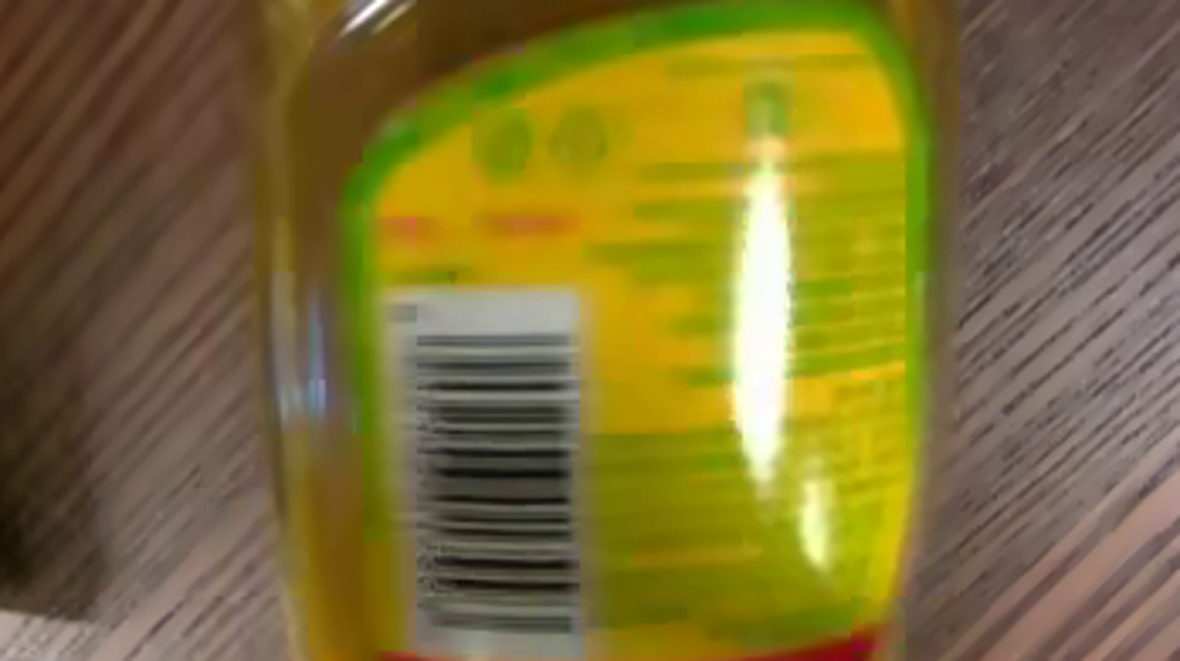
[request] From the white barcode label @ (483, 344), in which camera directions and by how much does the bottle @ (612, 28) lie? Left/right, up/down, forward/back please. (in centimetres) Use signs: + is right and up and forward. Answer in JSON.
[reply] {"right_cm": 1.0, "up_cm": 2.3, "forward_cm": -0.2}
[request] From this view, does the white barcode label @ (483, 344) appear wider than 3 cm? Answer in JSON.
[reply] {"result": false}
